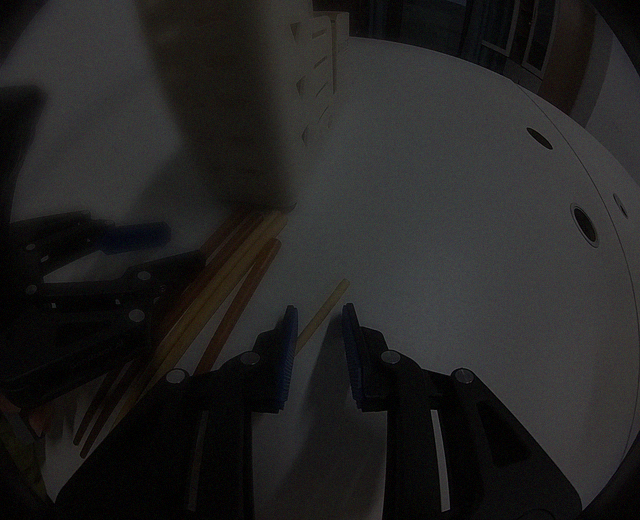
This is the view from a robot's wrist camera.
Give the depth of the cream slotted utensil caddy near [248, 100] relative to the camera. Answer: 0.10 m
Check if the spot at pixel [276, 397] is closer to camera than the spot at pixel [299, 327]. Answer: yes
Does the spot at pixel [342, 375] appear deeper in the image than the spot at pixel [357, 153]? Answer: no
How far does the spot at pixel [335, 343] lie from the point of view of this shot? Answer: 0.12 m
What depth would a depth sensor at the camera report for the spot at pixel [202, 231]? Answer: 0.16 m
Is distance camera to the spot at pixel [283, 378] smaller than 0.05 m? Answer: no
